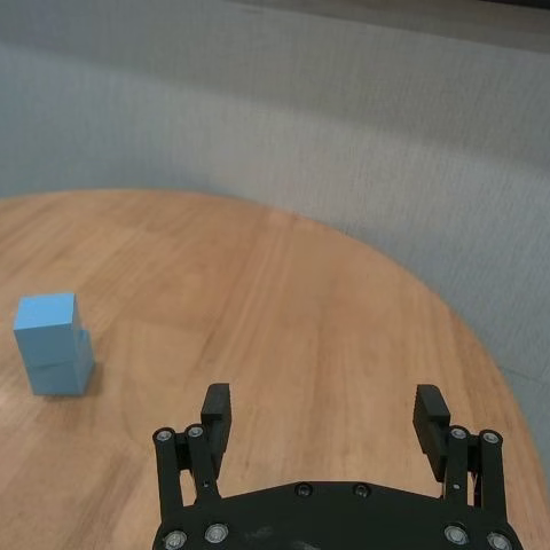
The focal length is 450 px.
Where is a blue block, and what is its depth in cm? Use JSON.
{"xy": [47, 325], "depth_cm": 25.3}
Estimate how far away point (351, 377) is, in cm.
32.6
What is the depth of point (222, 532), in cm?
10.4
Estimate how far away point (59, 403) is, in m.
0.280
